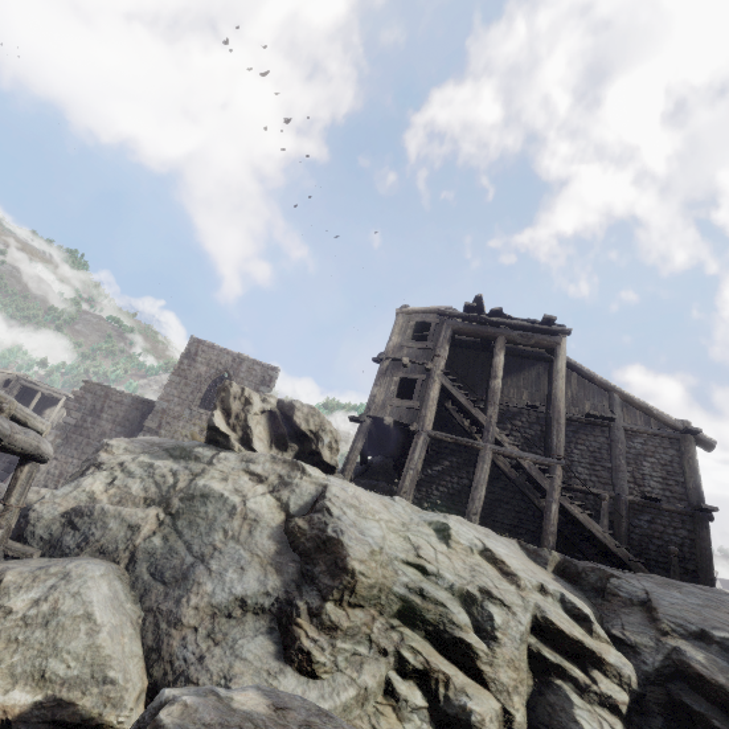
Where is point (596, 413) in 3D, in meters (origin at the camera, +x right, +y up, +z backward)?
(9.11, -1.97, -16.97)

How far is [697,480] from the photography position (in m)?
15.6

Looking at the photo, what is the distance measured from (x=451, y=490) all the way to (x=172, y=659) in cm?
1177

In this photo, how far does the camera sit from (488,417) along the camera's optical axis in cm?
1579

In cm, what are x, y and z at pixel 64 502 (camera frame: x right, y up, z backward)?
(-787, -363, -1085)

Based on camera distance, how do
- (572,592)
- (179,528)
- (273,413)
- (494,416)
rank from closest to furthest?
(179,528) < (572,592) < (273,413) < (494,416)

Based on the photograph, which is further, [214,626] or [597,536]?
[597,536]

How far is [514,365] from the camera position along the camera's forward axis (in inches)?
754

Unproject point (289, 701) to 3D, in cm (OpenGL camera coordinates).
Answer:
(-62, -280, -348)

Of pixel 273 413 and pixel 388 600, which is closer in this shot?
pixel 388 600

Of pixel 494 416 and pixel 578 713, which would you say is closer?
pixel 578 713

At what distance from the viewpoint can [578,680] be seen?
8.27 meters

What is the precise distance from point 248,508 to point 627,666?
8.38 m

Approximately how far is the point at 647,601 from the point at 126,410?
26429 mm

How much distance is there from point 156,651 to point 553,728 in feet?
23.9

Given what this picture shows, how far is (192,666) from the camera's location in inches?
275

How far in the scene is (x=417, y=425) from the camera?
15.9 m

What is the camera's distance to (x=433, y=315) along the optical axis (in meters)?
18.7

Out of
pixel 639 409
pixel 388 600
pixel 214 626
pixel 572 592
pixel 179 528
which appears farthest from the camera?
pixel 639 409

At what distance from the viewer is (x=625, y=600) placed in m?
10.4

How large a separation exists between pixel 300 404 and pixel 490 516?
885 centimetres

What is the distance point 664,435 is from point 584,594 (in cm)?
886

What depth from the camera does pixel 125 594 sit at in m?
8.07
